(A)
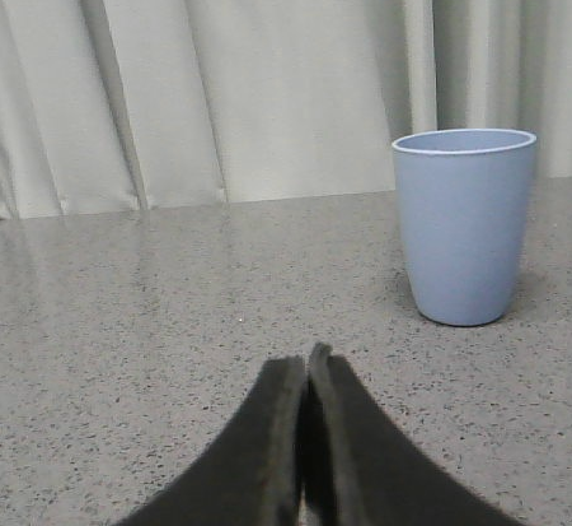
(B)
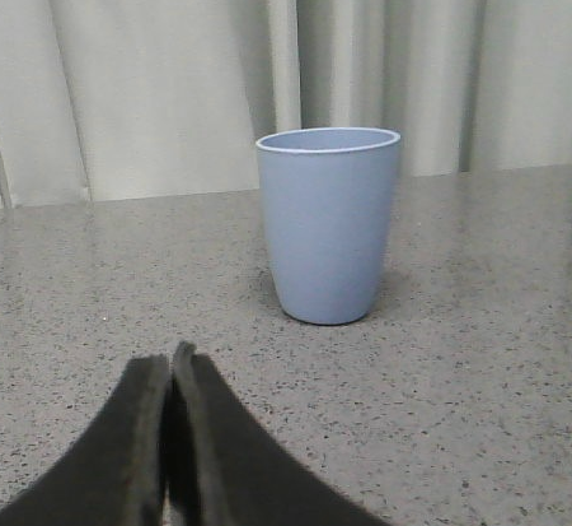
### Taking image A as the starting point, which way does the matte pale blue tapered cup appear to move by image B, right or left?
left

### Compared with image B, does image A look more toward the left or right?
left

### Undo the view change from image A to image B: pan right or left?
left

